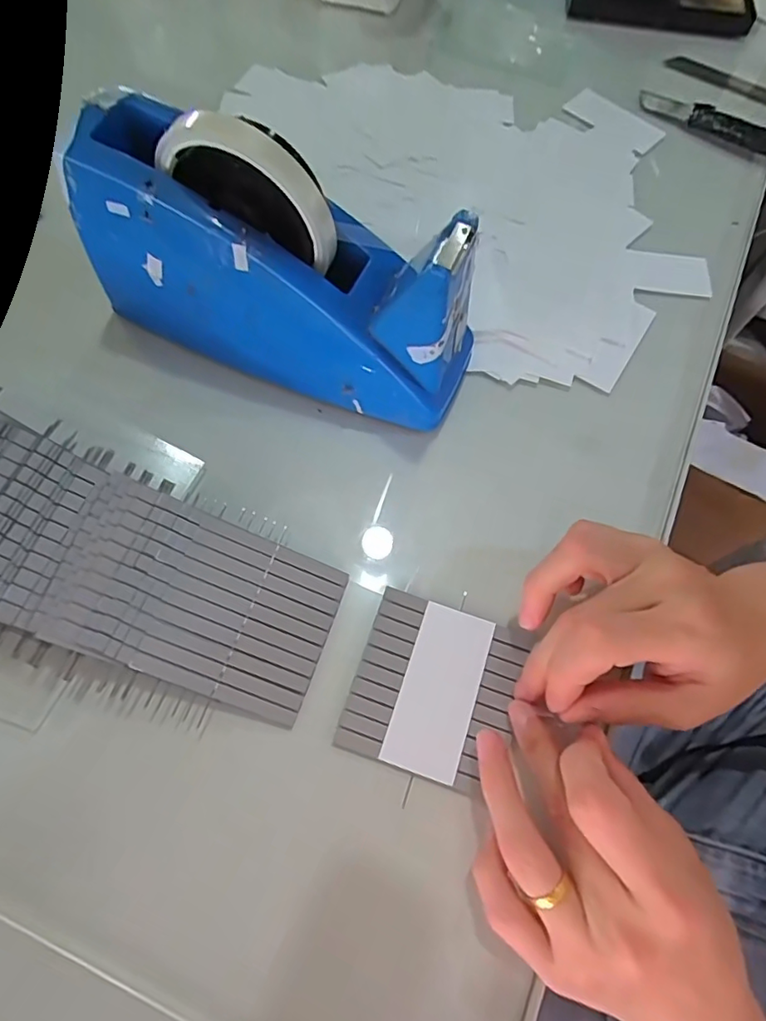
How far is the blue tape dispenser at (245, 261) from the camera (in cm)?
28.9
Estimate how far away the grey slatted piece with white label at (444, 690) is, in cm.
26.7
